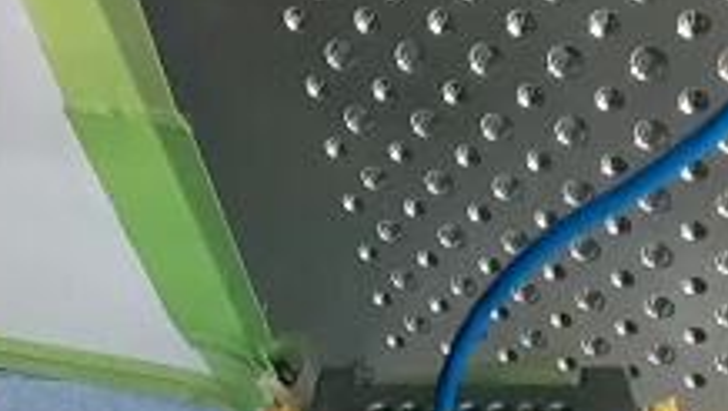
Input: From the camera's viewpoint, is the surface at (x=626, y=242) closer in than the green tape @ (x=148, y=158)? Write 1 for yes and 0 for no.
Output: 1
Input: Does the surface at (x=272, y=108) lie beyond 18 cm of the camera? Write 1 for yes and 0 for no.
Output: 1
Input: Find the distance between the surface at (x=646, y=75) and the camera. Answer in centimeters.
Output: 24.1
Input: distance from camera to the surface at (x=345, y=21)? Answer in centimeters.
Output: 26.5
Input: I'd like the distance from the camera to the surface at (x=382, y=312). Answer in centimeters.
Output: 33.7
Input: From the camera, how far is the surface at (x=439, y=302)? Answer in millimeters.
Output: 327
